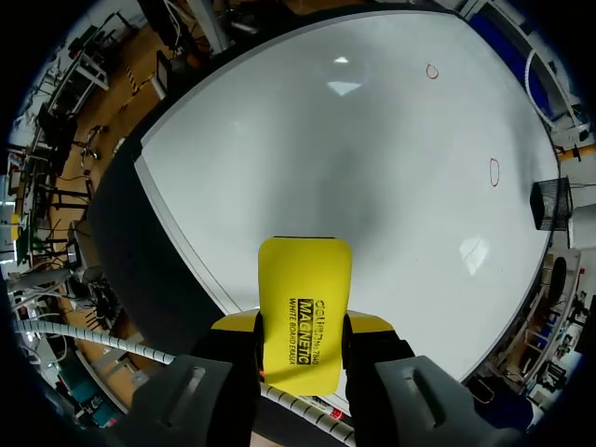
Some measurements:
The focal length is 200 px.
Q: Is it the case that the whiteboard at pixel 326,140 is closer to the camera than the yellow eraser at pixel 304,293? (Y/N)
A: N
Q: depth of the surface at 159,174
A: around 168 mm
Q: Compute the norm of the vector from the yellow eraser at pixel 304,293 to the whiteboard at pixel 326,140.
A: around 136 mm
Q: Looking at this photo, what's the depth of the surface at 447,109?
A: around 162 mm
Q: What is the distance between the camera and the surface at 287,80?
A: around 164 mm
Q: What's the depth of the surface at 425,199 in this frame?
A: around 165 mm
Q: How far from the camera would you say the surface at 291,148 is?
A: around 166 mm
